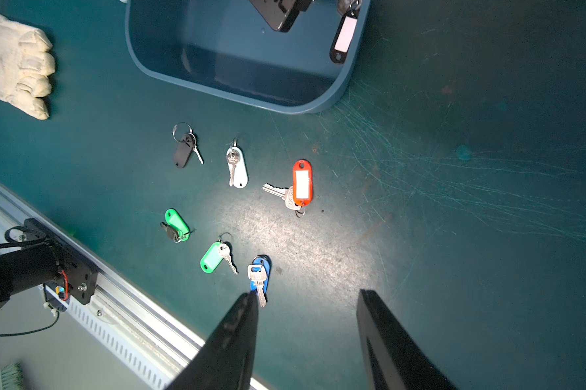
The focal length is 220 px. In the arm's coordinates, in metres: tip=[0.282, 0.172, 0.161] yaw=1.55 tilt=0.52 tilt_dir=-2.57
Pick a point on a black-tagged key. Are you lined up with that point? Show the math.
Black-tagged key: at (342, 37)
Where the gripper would land: (349, 231)
Error right in the image ≈ -0.008 m
Error up in the image ≈ 0.185 m
Image right, in the arm's axes = (cos(yaw), sin(yaw)) = (cos(1.55), sin(1.55)) = (0.021, 1.000)
Image up, in the arm's axes = (-sin(yaw), cos(yaw)) = (-1.000, 0.021)
Move = error right × image right + error up × image up = -0.008 × (0.021, 1.000) + 0.185 × (-1.000, 0.021) = (-0.185, -0.004) m
New position = tip + move = (0.282, 0.172) + (-0.185, -0.004) = (0.097, 0.168) m
Length of the move = √((-0.185)² + (-0.004)²) = 0.185 m
Lined up (within 0.02 m)? 0.185 ≥ 0.02, so no
